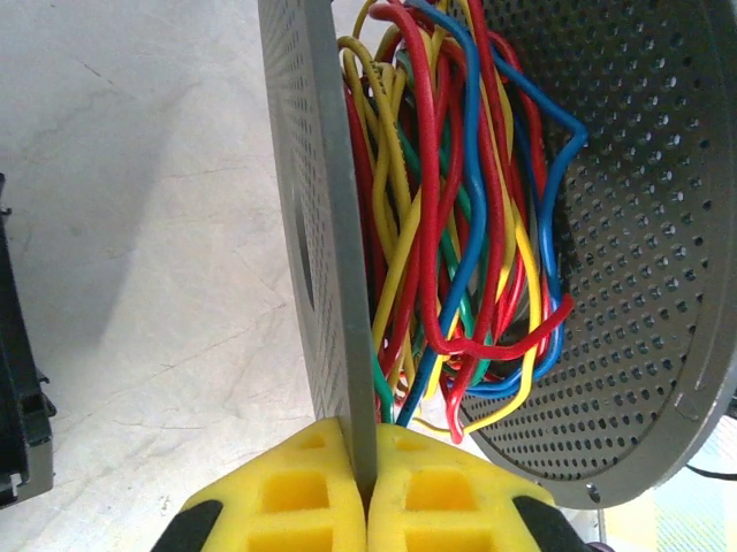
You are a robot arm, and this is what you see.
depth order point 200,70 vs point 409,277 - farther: point 200,70
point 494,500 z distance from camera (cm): 6.2
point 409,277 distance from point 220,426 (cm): 26.9
